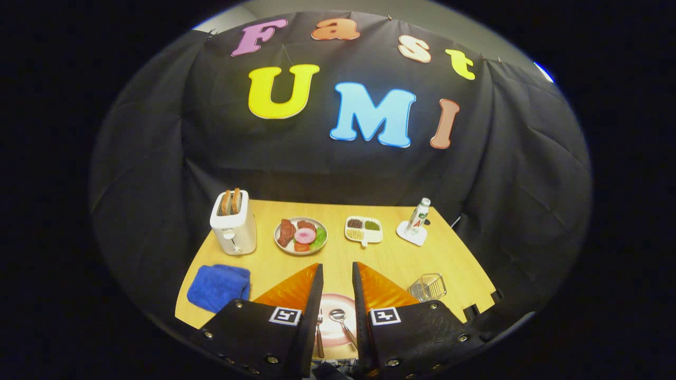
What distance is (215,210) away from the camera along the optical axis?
406 millimetres

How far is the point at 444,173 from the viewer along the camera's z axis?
82.9 cm

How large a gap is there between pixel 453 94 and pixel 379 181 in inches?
26.58

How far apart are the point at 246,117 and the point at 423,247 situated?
1.002 m

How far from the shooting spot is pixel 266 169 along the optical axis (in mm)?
703

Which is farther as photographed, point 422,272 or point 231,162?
point 231,162

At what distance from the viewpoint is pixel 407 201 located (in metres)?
0.916

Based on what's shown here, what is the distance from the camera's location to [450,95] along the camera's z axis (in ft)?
1.865

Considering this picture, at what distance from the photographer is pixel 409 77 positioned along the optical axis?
1.719ft

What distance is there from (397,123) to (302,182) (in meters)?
0.521

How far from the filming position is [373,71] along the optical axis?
0.505 metres

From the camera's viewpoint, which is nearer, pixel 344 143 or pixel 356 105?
pixel 356 105

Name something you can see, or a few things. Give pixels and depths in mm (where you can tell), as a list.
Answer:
- divided dish (363, 229): 712 mm
- fork (319, 338)
- white toaster (233, 224): 389 mm
- wire cutlery holder (428, 286)
- coaster (415, 238): 710 mm
- pink plate (331, 304): 366 mm

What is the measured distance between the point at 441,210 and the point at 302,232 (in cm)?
88.0

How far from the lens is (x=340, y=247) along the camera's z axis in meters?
0.609

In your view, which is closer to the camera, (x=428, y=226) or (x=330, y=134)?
(x=330, y=134)

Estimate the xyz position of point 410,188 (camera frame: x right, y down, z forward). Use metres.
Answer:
(0.359, -0.029, 0.863)

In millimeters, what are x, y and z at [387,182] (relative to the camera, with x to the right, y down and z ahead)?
(223, -57, 824)
